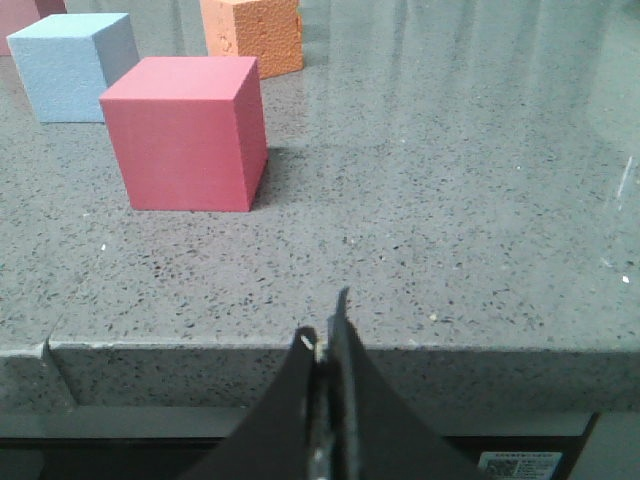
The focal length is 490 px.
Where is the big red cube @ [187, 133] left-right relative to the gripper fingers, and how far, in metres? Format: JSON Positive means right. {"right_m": -0.064}
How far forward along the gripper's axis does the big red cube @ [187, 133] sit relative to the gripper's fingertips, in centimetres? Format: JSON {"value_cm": 13.1}
